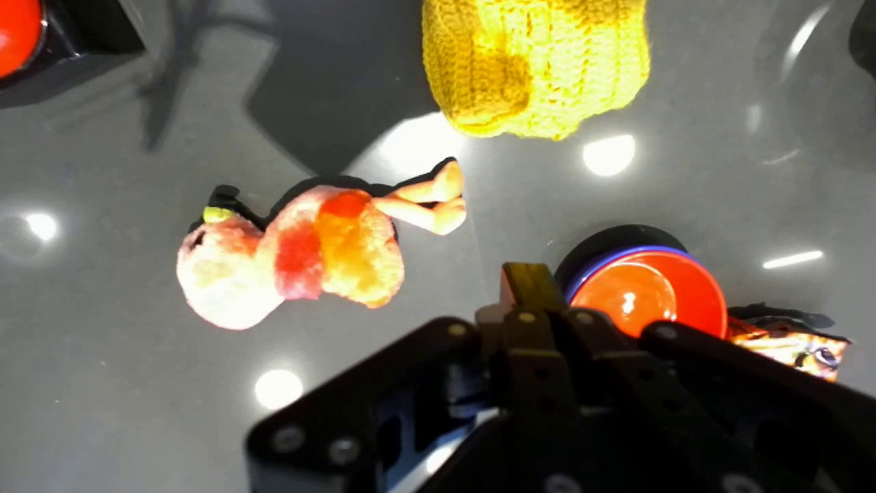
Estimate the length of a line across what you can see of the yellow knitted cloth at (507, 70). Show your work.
True size ≈ 16.6 cm
Edge pixels: (426, 70), (649, 70)
Size in pixels = 649 − 426 = 223 px
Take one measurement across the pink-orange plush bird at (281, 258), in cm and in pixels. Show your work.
True size ≈ 21.7 cm
Edge pixels: (178, 279), (460, 224)
Size in pixels = √((460 − 178)² + (279 − 224)²) = 287 px
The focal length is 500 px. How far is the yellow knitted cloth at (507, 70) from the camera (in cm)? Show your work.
Distance = focal length × true size / size in pixels = 500 × 16.6 / 223 = 37.2 cm
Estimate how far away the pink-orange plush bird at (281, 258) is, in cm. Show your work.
Distance = focal length × true size / size in pixels = 500 × 21.7 / 287 = 37.8 cm
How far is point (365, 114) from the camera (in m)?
0.396
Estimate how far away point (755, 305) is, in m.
0.480
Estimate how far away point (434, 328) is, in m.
0.119
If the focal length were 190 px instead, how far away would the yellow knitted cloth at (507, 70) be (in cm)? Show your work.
Distance = focal length × true size / size in pixels = 190 × 16.6 / 223 = 14.1 cm
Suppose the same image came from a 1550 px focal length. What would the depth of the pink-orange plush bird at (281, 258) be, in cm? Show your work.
Distance = focal length × true size / size in pixels = 1550 × 21.7 / 287 = 117.2 cm
